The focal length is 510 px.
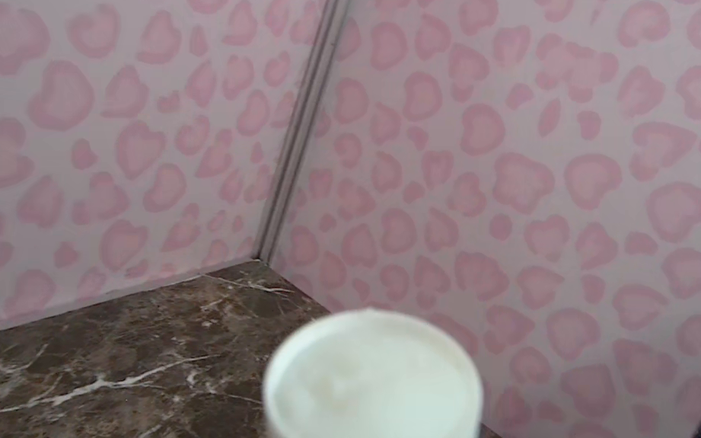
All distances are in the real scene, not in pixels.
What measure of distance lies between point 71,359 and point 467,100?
2.001ft

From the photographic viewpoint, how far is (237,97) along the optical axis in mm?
770

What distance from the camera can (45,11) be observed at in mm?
514

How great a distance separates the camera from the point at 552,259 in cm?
73.1

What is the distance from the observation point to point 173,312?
2.316 feet

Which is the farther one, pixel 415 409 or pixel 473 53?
pixel 473 53

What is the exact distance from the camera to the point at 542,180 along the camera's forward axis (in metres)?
0.729

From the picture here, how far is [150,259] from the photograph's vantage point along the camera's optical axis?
0.765 meters

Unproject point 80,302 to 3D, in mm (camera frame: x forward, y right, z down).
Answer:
(660, -343, 99)

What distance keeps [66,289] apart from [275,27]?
0.448 m

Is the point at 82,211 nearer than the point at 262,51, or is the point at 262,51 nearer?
the point at 82,211

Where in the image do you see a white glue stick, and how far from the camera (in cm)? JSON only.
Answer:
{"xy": [371, 433], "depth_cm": 5.2}

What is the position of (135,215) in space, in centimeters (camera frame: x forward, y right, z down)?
(70.9, -29.4, -0.5)

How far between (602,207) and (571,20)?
9.52 inches

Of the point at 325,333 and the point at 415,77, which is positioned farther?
the point at 415,77

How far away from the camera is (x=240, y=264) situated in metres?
0.890

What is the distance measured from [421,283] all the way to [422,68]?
323 millimetres

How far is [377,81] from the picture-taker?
84.2 centimetres
